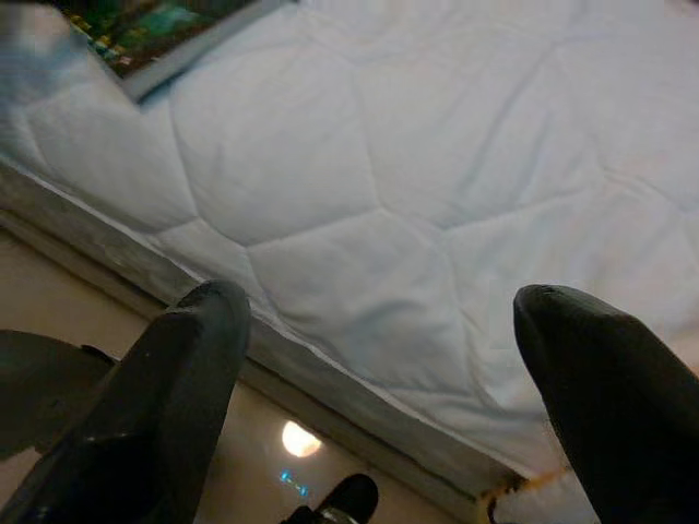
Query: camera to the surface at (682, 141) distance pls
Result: 22.5 cm
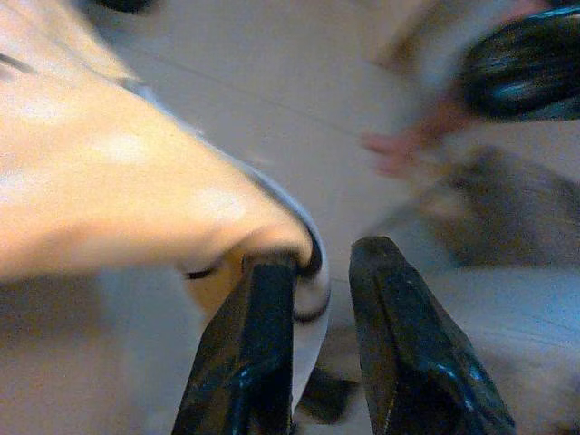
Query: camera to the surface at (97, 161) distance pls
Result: 9.2 cm
